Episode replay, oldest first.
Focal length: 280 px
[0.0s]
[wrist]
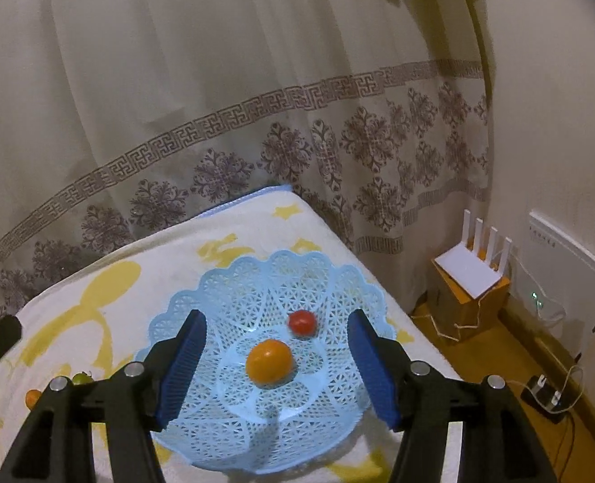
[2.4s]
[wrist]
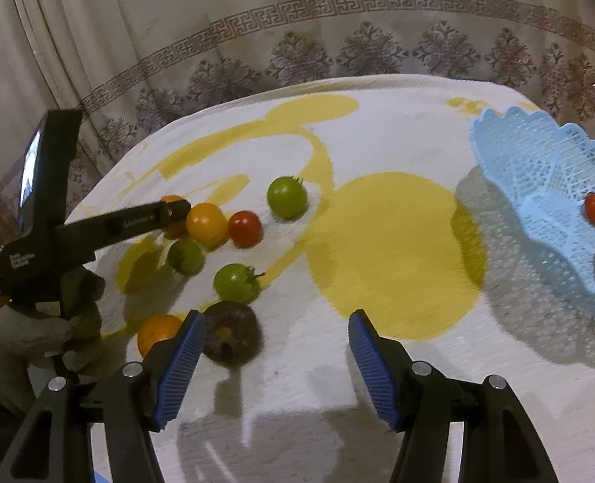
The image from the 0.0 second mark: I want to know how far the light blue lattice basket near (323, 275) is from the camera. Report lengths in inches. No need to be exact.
10 inches

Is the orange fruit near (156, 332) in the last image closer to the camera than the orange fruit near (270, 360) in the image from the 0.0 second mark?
Yes

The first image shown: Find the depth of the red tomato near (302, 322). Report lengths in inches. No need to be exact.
10 inches

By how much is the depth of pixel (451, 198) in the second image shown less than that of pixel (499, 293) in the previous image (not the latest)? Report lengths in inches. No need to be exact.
21 inches

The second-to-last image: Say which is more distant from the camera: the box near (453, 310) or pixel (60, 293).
The box near (453, 310)

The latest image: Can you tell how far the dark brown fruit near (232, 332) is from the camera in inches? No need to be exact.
6 inches

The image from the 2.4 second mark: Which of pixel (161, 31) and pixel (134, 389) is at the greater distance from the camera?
Pixel (161, 31)

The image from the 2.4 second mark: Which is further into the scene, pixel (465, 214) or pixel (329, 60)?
Pixel (329, 60)

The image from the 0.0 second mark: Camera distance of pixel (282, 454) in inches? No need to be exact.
6 inches

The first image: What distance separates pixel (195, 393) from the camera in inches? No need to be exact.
8 inches

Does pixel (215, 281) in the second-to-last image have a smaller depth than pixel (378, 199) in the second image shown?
No

